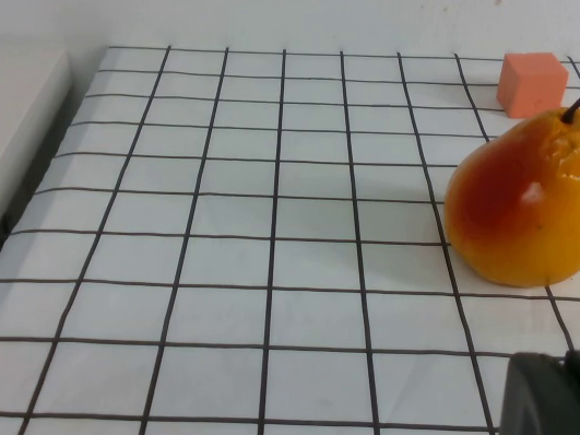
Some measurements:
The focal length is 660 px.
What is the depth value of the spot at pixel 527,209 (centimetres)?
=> That's 36.4 centimetres.
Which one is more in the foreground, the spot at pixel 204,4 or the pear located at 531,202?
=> The pear located at 531,202, by the look of it.
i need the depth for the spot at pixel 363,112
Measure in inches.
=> I'd estimate 23.2 inches.
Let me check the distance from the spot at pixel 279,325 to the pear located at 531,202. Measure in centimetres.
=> I get 15.8 centimetres.
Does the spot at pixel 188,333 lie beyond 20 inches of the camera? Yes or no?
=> no
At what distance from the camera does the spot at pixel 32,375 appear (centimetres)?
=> Depth: 35.7 centimetres.
